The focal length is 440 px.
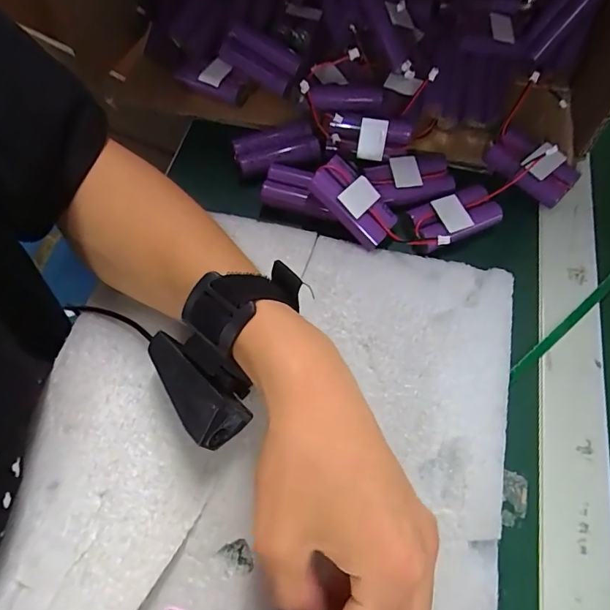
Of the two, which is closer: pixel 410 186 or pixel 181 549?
pixel 181 549

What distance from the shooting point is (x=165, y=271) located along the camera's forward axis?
9.33 inches

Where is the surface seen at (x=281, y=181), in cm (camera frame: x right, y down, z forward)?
(-1.8, -9.4, 33.2)

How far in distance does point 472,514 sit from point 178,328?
201mm

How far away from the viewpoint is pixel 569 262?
1.041ft

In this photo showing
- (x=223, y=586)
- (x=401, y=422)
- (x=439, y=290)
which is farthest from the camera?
(x=439, y=290)

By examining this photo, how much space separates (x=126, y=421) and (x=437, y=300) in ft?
0.691

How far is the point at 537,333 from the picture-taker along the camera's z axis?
0.296 m

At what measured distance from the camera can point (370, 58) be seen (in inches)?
14.56

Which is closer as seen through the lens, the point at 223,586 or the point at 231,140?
the point at 223,586

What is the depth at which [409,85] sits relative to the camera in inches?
14.38

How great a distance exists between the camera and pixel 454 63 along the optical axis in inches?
14.07

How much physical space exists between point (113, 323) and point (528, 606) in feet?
0.958

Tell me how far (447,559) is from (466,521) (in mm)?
22

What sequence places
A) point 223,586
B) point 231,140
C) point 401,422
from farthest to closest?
point 231,140 > point 401,422 > point 223,586

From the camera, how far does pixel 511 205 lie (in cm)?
32.9

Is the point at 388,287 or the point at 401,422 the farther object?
the point at 388,287

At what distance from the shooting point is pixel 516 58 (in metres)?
0.380

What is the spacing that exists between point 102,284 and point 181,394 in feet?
0.345

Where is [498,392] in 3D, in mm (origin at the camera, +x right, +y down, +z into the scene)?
(118, 53, 265)

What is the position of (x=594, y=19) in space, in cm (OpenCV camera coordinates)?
(24.4, -24.1, 36.5)

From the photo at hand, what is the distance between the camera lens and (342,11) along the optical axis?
15.13 inches

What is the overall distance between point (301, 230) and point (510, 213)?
6.23 inches
